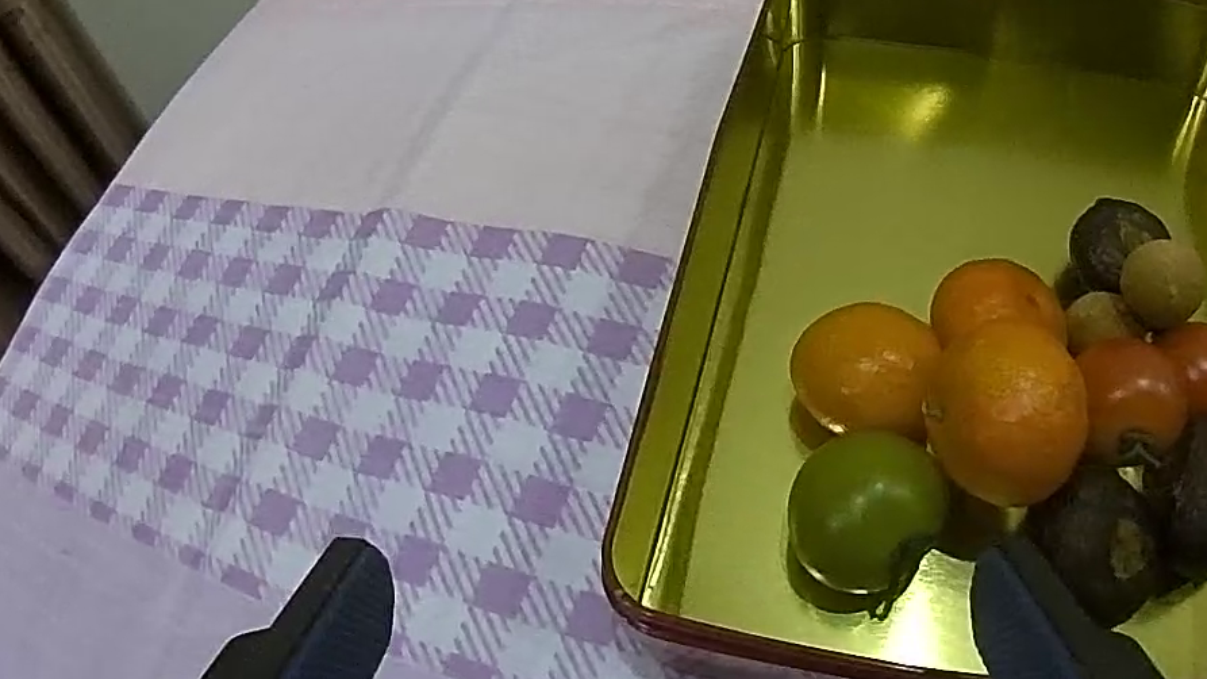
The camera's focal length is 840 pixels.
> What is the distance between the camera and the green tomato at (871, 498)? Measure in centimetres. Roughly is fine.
I'd say 17 cm.
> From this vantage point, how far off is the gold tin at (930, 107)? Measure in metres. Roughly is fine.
About 0.28 m.
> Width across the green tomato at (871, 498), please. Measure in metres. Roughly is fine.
Roughly 0.03 m.
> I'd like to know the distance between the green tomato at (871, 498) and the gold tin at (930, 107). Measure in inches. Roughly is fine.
Best guess: 6 in.
